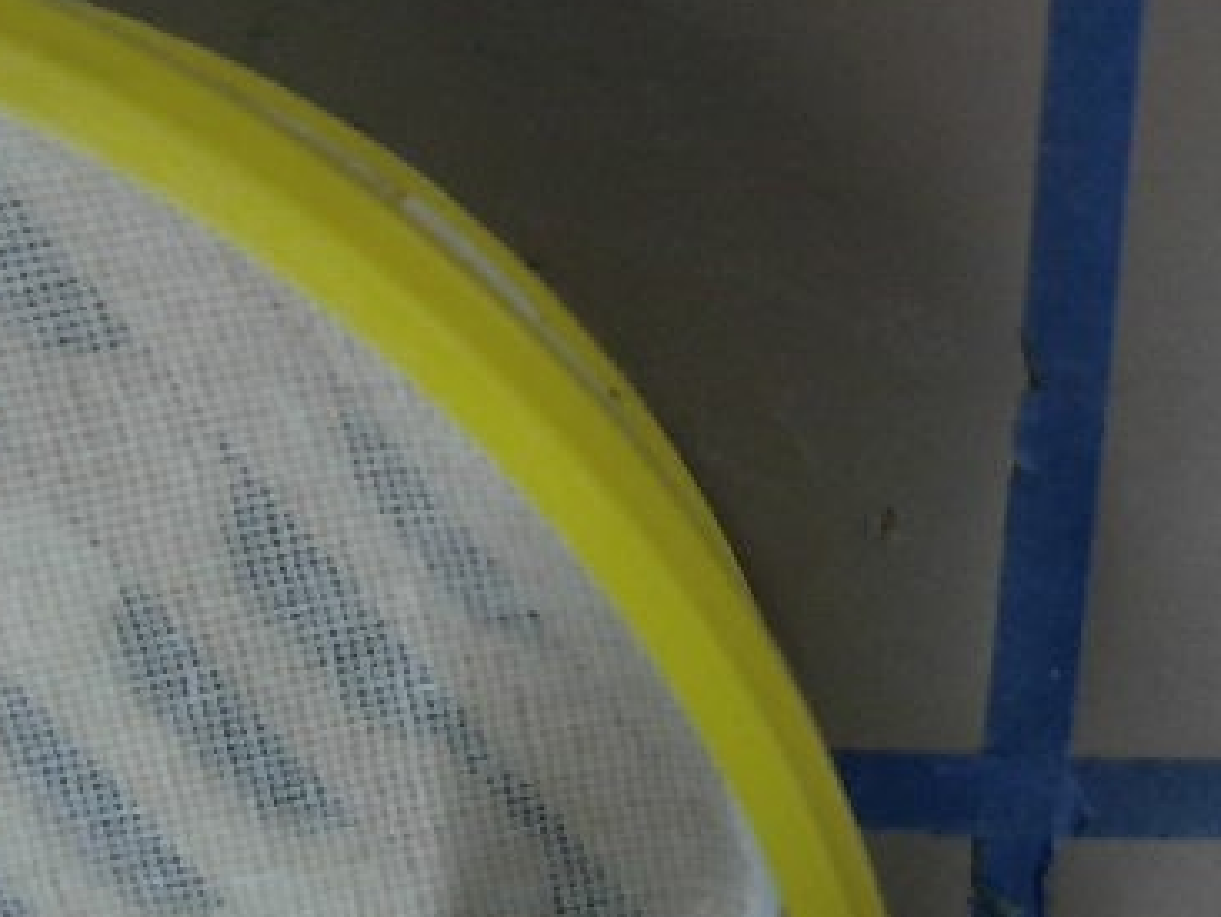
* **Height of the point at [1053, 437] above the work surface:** 0.0 centimetres.
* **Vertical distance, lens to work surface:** 16.8 centimetres.
